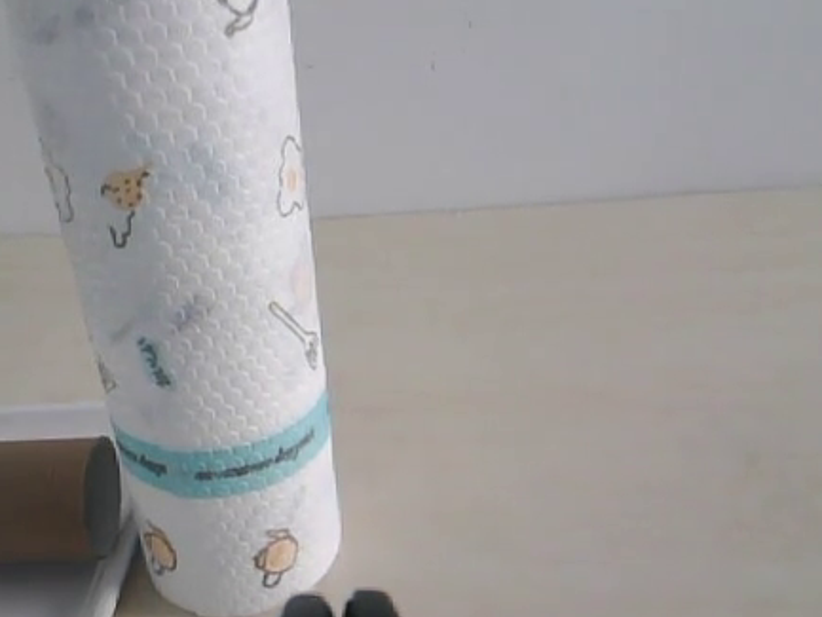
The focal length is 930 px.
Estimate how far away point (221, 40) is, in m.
0.256
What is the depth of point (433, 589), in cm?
36.5
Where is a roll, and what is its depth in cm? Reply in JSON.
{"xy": [196, 300], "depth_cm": 29.2}
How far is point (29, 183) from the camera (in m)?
0.683
